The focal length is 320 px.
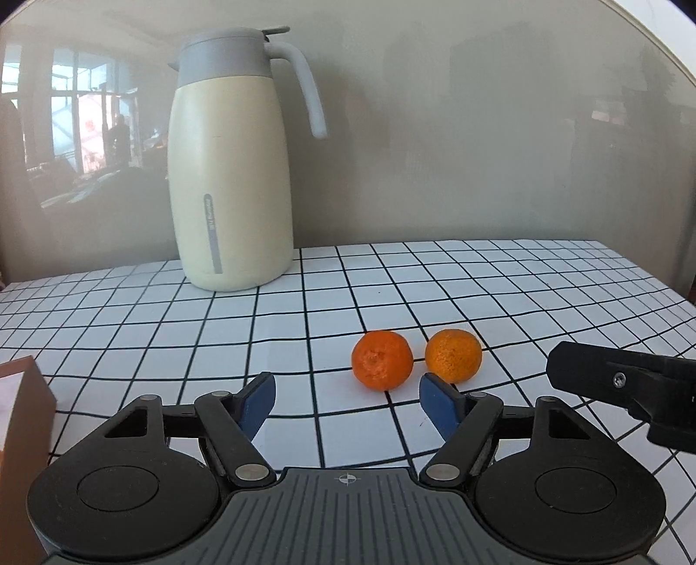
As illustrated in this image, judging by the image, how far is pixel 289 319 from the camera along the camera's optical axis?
10.93 inches

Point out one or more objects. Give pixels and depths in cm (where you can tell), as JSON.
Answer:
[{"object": "cardboard box", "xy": [24, 417]}, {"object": "paler mandarin", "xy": [453, 356], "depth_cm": 19.4}, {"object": "darker mandarin", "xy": [382, 359], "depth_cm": 19.2}, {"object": "checked tablecloth", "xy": [500, 282], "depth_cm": 33.8}]

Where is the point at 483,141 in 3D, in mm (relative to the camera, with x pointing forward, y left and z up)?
(410, -199, 233)

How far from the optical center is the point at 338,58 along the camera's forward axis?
33.2 centimetres

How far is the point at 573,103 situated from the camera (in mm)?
382

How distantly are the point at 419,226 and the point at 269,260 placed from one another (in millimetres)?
240

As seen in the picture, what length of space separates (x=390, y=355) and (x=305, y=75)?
0.26m

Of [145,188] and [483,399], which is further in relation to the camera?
[145,188]

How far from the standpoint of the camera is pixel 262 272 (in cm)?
32.0

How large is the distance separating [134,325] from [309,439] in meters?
0.21

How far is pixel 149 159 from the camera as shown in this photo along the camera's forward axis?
1.160ft

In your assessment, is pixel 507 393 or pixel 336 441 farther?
pixel 507 393

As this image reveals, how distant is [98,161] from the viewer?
0.33m

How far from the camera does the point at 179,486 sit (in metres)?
0.05

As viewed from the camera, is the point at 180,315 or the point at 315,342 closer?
the point at 315,342

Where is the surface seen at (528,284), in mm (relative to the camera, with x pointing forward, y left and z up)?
(335, -209, 18)

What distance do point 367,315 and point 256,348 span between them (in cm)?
10.0

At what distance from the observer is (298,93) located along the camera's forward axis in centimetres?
34.7
